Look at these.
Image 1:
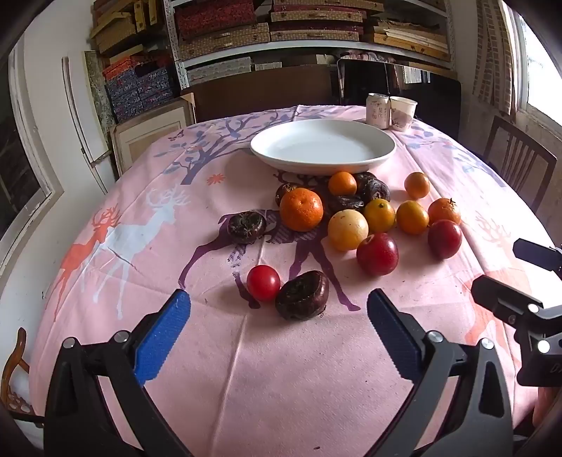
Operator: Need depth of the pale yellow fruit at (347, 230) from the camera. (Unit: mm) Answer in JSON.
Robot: {"result_mm": 193}
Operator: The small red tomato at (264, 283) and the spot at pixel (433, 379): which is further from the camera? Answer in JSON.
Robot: {"result": "small red tomato at (264, 283)"}
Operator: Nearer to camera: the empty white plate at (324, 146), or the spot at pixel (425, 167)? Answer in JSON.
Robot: {"result": "spot at pixel (425, 167)"}
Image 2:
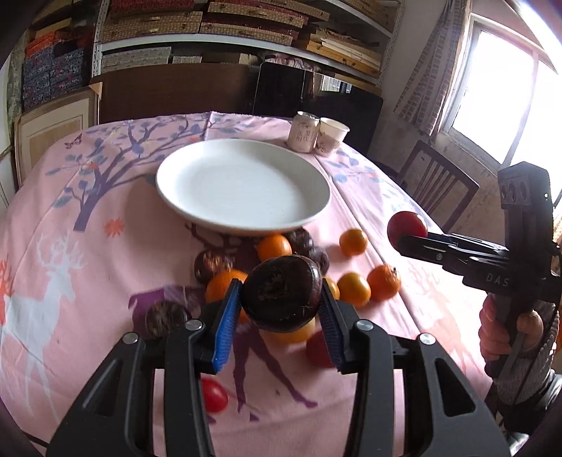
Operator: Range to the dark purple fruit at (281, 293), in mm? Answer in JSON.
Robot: {"result_mm": 101}
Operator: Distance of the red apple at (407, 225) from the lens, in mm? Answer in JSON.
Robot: {"result_mm": 168}
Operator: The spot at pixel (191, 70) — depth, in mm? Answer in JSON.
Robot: {"result_mm": 818}
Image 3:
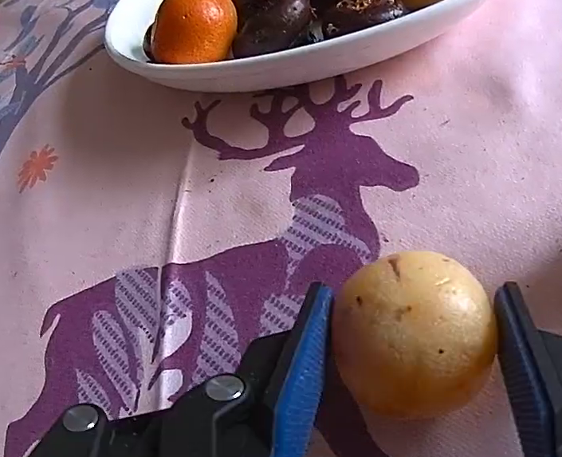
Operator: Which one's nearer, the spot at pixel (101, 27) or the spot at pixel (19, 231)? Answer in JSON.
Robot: {"result": "spot at pixel (19, 231)"}
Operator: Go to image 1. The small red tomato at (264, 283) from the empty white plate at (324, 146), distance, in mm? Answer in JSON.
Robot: {"result_mm": 314}
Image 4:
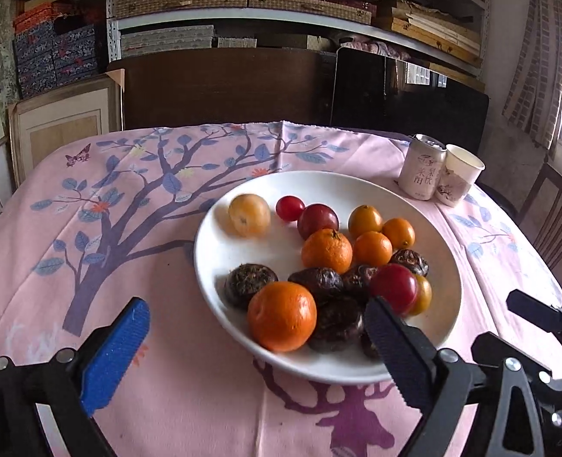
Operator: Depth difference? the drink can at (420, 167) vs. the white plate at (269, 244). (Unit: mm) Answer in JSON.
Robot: {"result_mm": 84}
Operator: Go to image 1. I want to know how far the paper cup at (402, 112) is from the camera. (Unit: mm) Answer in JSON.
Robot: {"result_mm": 408}
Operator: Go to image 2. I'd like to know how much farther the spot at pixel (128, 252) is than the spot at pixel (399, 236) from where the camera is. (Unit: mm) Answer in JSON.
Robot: {"result_mm": 31}
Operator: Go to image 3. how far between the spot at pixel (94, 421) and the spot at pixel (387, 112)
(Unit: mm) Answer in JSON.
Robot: {"result_mm": 168}
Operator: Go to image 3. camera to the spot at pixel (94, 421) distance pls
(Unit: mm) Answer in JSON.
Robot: {"result_mm": 78}
